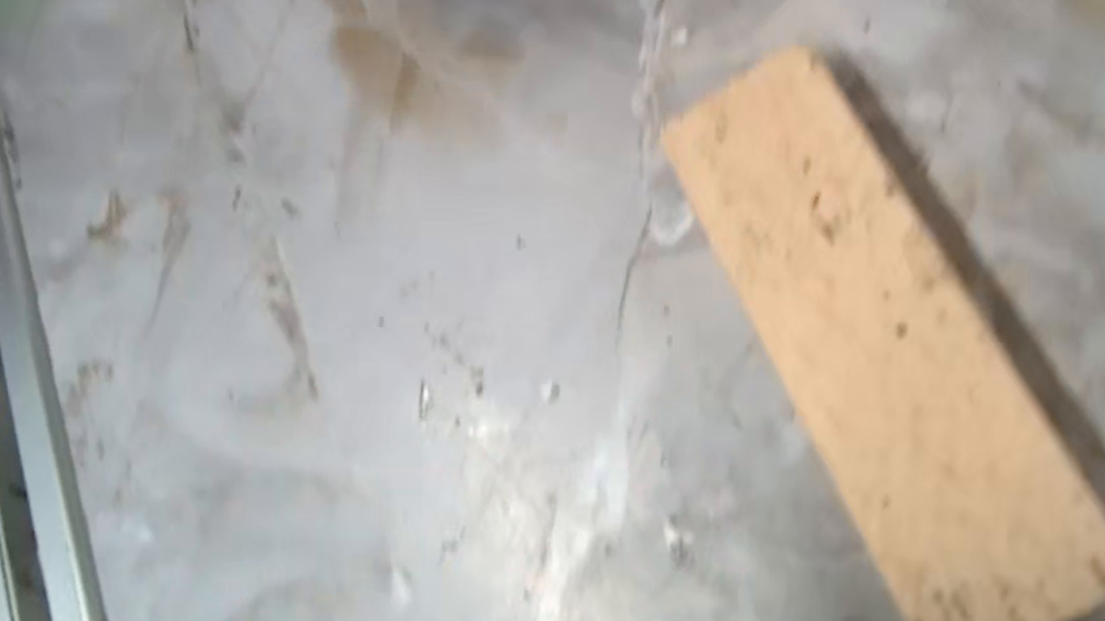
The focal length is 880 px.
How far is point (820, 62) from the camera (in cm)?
15.9
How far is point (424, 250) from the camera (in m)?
0.18
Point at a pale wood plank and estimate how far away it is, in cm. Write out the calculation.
Location: (897, 353)
Edges: (796, 409), (978, 306)
Span in pixels = sqrt((978 - 796)^2 + (409 - 306)^2) = 209 px
Real span ≈ 2.9 cm
Distance from the camera = focal length * real span / span in pixels = 880 * 2.9 / 209 = 12.2 cm
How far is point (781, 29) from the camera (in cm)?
16.3
